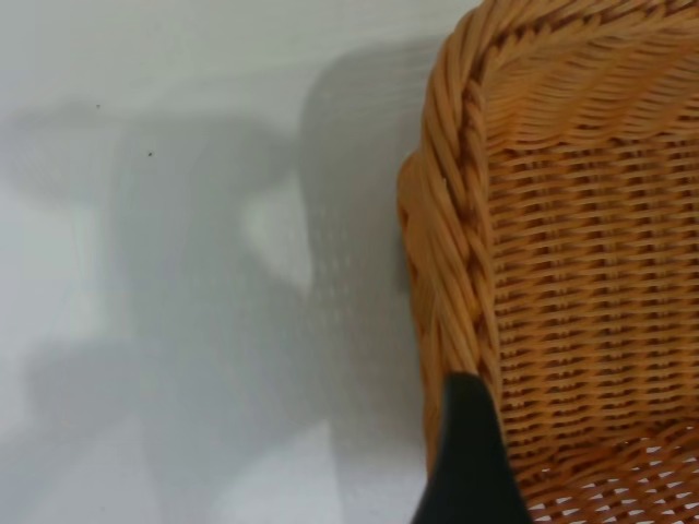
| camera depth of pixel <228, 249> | 24 centimeters |
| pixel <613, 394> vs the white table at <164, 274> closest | The white table at <164, 274> |
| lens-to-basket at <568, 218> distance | 26 centimeters |
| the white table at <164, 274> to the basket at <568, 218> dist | 15 centimeters |
